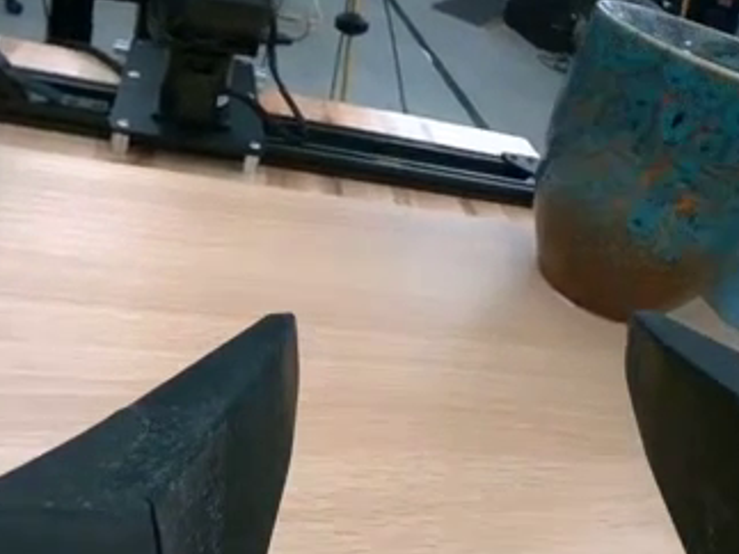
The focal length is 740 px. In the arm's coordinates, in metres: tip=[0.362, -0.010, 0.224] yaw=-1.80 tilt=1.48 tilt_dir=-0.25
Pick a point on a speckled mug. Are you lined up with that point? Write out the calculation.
Speckled mug: pixel (694, 120)
Going straight down, the gripper lands: below the image
Offset right in the image ≈ 0.089 m
Offset up in the image ≈ 0.149 m
Image right, in the arm's axes = (cos(yaw), sin(yaw)) = (cos(-1.80), sin(-1.80)) = (-0.227, -0.974)
Image up, in the arm's axes = (-sin(yaw), cos(yaw)) = (0.974, -0.227)
Move = offset right · image right + offset up · image up = 0.089 · (-0.227, -0.974) + 0.149 · (0.974, -0.227) = (0.125, -0.121) m
Target = tip + move = (0.362, -0.010) + (0.125, -0.121) = (0.487, -0.131) m
Distance to move = √(0.125² + (-0.121)²) = 0.174 m
Lined up (within 0.02 m)? 0.174 ≥ 0.02, so no
